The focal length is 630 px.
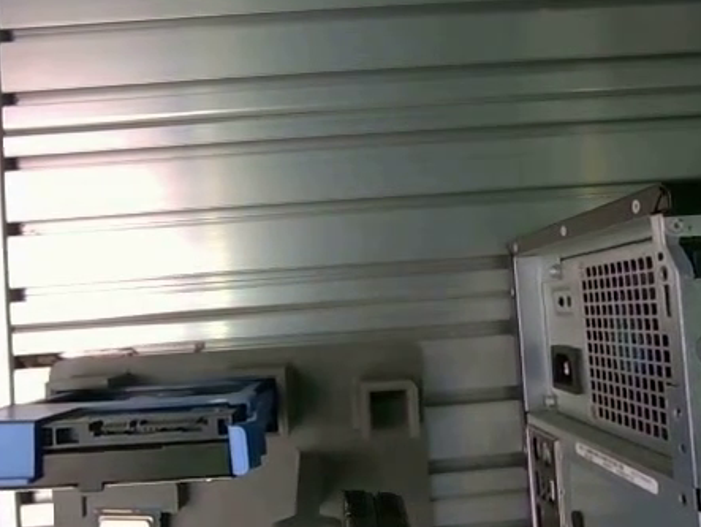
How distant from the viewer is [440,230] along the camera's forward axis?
0.382 metres

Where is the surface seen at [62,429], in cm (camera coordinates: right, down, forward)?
(-10.0, 5.8, 21.2)

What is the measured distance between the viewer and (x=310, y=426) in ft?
1.188

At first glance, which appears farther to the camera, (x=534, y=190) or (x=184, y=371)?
(x=534, y=190)

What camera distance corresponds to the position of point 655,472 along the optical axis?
0.226 metres

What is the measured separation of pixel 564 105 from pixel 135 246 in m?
0.276

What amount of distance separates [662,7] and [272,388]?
0.337m

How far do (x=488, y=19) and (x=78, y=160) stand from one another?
0.872ft

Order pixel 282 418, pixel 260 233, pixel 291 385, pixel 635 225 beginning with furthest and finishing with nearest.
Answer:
pixel 260 233 → pixel 291 385 → pixel 282 418 → pixel 635 225

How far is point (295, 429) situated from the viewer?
361mm

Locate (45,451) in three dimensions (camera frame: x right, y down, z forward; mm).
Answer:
(-105, 65, 210)

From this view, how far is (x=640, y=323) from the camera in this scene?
10.37 inches

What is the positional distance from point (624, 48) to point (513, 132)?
0.294 ft

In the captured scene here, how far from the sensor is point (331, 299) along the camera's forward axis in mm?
375

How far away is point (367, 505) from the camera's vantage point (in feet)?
0.482

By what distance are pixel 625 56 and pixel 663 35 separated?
2.8 cm

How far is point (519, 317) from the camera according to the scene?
371 millimetres

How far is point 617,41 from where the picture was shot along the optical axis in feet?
1.305

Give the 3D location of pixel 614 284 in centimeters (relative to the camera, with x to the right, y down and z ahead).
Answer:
(11.9, 0.9, 28.3)

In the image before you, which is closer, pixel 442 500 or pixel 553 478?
pixel 553 478

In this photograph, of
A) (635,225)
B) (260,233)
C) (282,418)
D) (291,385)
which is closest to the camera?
(635,225)

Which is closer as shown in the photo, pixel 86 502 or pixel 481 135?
pixel 86 502

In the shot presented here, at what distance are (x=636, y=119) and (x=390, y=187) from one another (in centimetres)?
16.1
